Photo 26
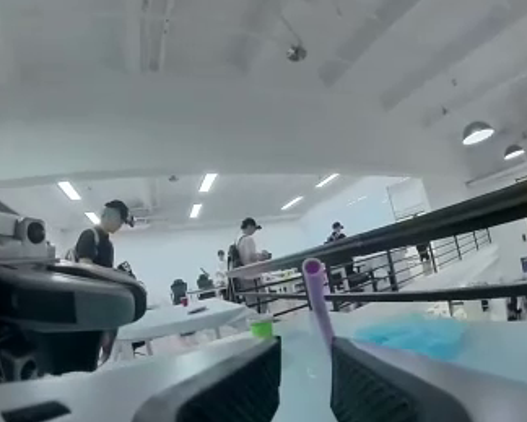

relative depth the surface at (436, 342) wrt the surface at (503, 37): -2.02 metres
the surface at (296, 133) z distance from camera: 3.55 metres
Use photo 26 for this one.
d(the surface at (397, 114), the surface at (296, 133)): 2.72 metres
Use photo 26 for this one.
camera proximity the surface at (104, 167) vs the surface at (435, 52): the surface at (104, 167)
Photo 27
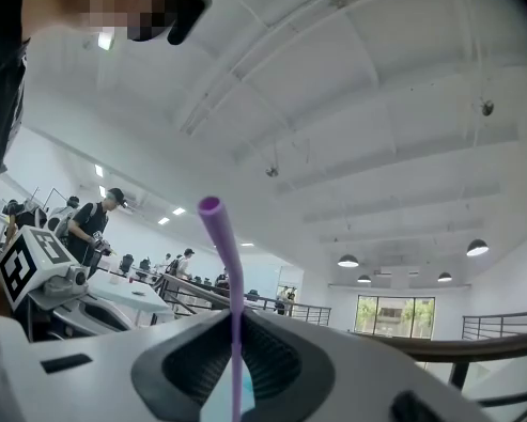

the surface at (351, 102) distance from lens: 2.03 metres
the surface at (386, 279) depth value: 5.27 metres
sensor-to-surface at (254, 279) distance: 5.13 metres
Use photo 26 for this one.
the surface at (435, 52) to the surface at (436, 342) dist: 4.73 metres
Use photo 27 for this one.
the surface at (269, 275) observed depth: 5.24 metres
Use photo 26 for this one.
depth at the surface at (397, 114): 4.59 metres
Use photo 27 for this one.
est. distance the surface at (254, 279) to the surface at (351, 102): 5.16 metres
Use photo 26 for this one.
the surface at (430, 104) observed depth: 4.33 metres
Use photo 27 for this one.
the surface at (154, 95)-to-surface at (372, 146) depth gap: 0.65 metres
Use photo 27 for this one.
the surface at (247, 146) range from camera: 3.24 metres
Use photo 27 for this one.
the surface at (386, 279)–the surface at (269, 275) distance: 4.57 metres
